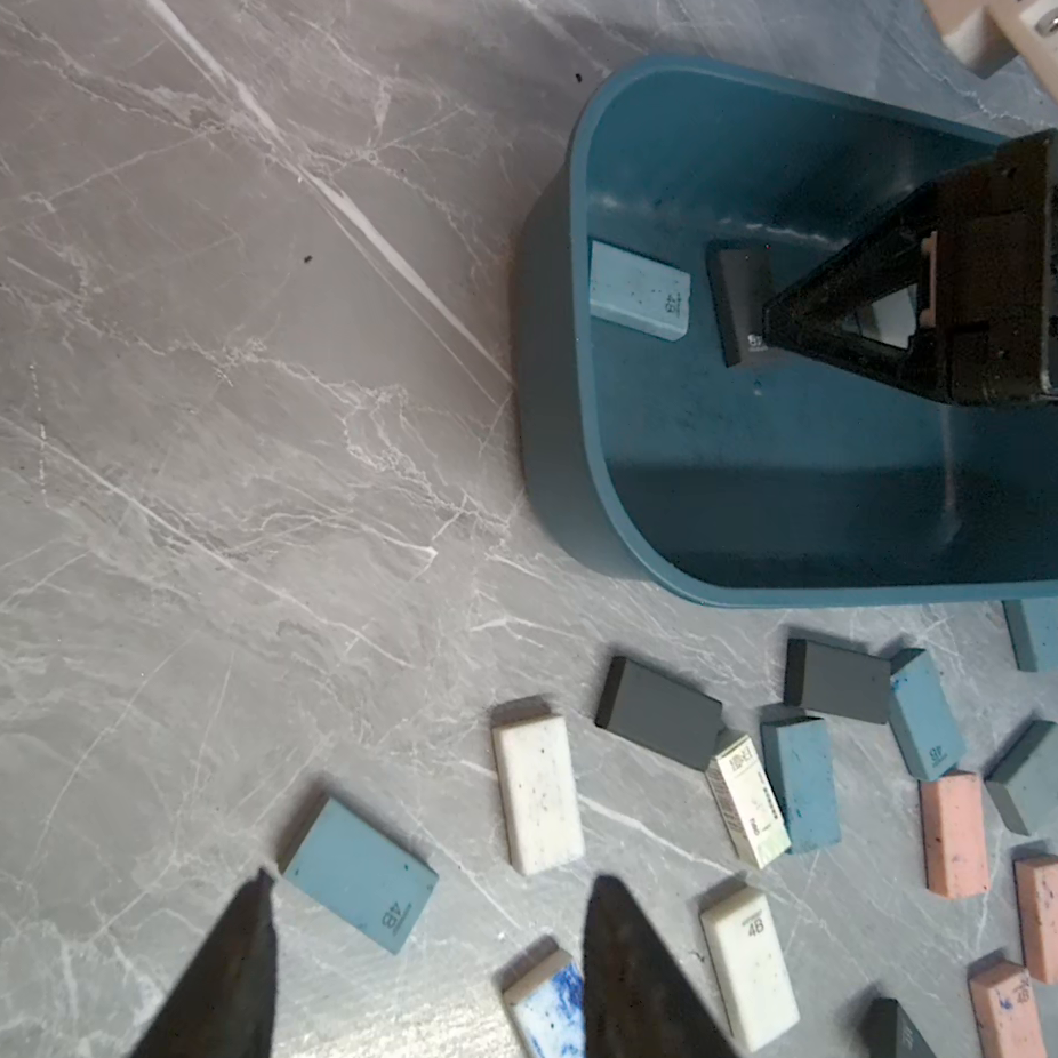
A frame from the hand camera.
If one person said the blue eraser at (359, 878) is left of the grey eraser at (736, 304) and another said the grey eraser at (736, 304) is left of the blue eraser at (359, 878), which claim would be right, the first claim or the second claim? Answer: The first claim
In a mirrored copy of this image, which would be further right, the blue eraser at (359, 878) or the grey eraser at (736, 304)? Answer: The blue eraser
